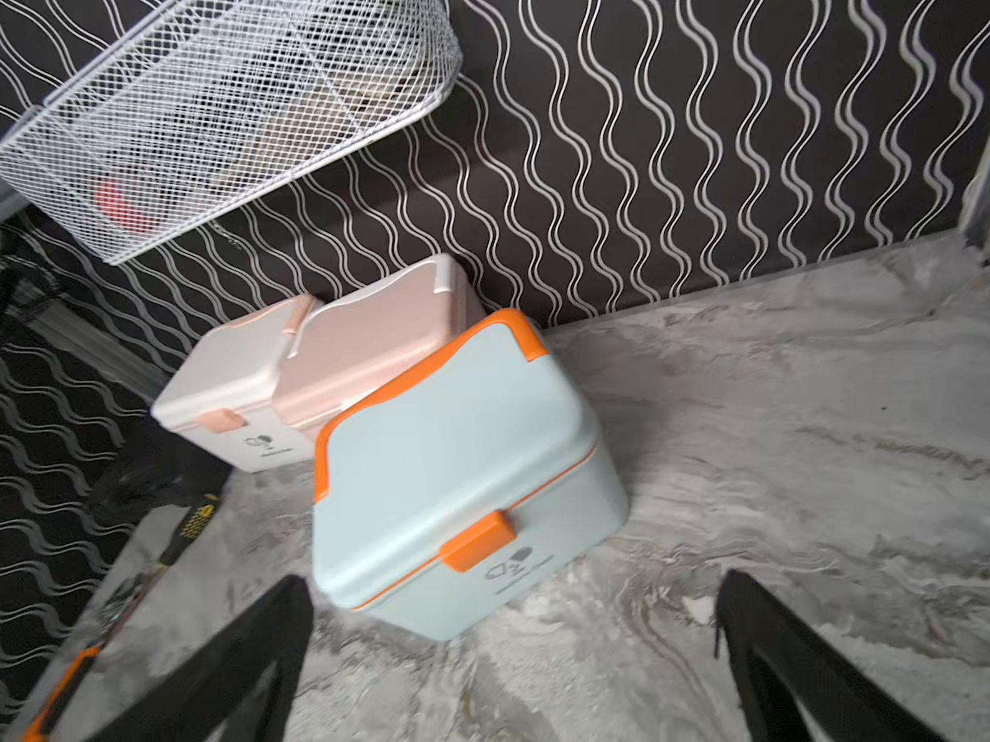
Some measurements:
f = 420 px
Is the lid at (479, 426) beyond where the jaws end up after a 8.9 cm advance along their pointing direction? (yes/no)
Yes
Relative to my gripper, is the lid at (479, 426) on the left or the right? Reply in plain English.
To reach the lid at (479, 426), the hand has to go left.
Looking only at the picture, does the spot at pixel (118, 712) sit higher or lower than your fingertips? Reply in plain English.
The spot at pixel (118, 712) is lower in the picture.
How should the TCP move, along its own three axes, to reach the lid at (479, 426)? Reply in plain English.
In the gripper's own frame, the offset from the fingertips to the lid at (479, 426) is 3.2 cm to the left, 8.2 cm down and 18.4 cm forward.
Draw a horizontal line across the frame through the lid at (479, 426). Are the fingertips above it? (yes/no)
No.
